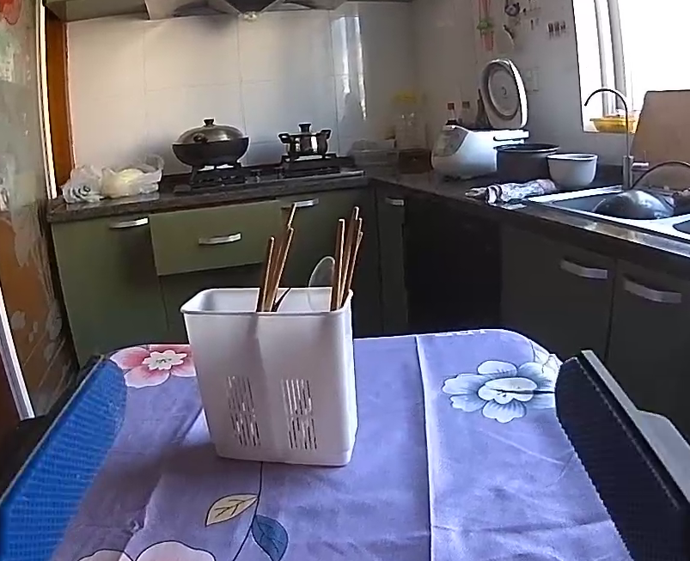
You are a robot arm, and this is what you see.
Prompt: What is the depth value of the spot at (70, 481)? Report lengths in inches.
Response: That's 3.5 inches.

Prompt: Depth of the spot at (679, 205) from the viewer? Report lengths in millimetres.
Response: Somewhere near 1044 millimetres.

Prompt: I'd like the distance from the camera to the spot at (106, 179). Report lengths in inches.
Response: Estimated at 77.8 inches.

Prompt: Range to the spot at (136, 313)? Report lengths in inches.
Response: Its depth is about 76.6 inches.

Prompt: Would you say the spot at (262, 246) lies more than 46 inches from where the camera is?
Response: Yes

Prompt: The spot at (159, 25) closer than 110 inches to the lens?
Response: Yes

